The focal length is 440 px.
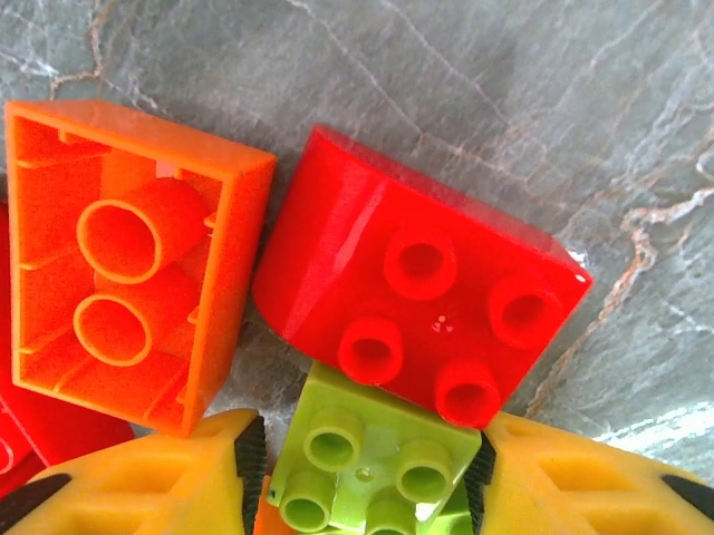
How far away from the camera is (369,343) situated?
68mm

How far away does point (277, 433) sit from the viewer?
0.10m

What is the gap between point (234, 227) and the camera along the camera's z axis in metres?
0.07

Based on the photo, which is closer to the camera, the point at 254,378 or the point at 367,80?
the point at 367,80

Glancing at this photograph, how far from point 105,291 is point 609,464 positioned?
84mm

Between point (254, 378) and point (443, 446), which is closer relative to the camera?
point (443, 446)

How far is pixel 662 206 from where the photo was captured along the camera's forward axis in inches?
2.90

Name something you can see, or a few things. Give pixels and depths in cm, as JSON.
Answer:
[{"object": "red brick", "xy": [424, 294], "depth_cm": 6.0}, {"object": "light green brick", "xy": [379, 447], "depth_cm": 7.5}, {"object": "upturned orange brick", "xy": [124, 262], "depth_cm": 6.8}]

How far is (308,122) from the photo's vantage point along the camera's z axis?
0.248 ft

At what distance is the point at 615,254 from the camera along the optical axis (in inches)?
3.05

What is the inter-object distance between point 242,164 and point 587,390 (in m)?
0.08

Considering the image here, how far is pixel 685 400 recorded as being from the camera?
8.6 cm

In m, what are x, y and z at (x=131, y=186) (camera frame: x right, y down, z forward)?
(-0.040, -0.014, 0.076)

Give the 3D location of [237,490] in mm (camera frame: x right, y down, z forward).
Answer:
(-22, 39, 75)

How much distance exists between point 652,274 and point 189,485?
0.08 metres

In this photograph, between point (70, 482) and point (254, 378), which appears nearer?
point (70, 482)

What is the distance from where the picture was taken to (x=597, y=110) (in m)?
0.07

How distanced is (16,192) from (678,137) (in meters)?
0.10
